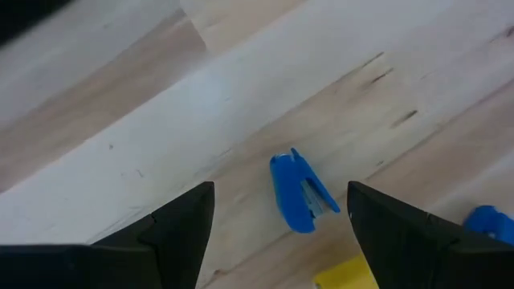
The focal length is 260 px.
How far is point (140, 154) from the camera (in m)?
0.133
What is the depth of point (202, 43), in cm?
13.2
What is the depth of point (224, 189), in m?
0.136
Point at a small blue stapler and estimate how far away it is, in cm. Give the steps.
Location: (299, 193)
Edge pixels: (272, 157), (315, 218)
Span in the image = sqrt((315 - 272)^2 + (218 - 157)^2) = 75 px
Actual span ≈ 3.8 cm
Depth = focal length * actual span / span in the image = 260 * 3.8 / 75 = 13.2 cm
